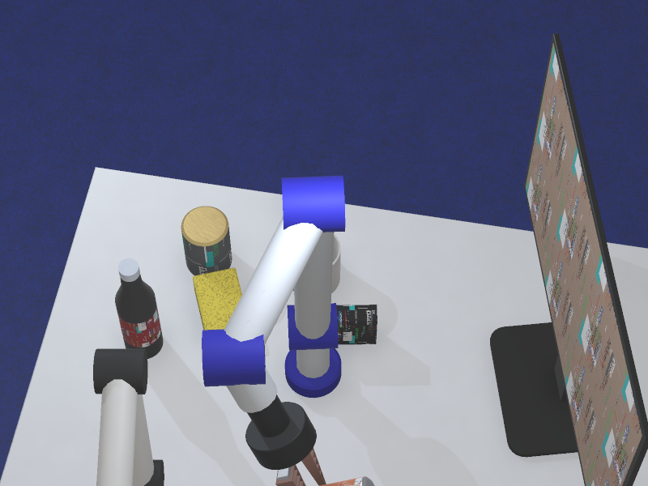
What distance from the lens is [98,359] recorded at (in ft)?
6.441

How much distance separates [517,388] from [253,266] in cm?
46.6

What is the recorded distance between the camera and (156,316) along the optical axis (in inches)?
94.75

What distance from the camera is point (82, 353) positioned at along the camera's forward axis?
2484 millimetres

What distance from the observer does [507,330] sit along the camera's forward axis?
249.3 cm

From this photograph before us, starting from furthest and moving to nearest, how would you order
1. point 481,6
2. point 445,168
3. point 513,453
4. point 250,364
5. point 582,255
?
point 481,6, point 445,168, point 513,453, point 582,255, point 250,364

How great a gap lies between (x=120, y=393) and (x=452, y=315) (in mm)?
728

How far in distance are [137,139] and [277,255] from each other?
1.900 m

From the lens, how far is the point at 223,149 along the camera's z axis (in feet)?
12.065

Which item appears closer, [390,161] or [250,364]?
[250,364]

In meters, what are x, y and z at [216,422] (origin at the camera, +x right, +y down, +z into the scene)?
(-0.163, 0.272, 2.422)

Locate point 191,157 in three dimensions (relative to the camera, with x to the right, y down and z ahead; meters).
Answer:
(-0.304, -0.196, 3.666)

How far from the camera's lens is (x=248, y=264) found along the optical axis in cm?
256.8

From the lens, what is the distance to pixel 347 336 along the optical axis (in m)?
2.468

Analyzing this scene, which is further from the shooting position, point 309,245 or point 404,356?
point 404,356

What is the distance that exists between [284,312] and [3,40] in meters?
1.618

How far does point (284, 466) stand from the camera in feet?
6.337
